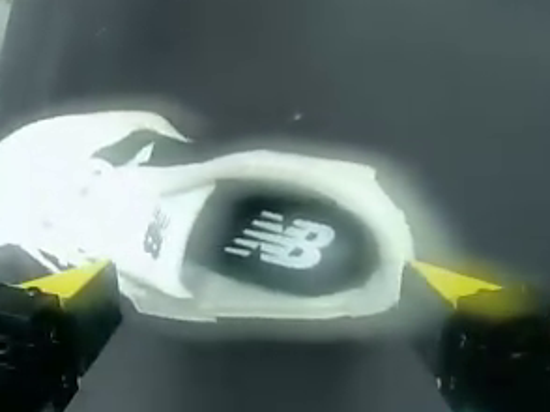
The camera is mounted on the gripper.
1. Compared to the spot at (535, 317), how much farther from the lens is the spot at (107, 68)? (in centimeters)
20.0 cm
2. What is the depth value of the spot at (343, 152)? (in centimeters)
26.7 cm
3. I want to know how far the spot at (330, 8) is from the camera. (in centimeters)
25.7 cm
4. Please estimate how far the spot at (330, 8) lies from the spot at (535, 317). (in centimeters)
25.1 cm
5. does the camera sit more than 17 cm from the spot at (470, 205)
yes
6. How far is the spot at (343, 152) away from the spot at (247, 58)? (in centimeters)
9.4 cm
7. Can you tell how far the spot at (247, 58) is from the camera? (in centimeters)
26.4 cm
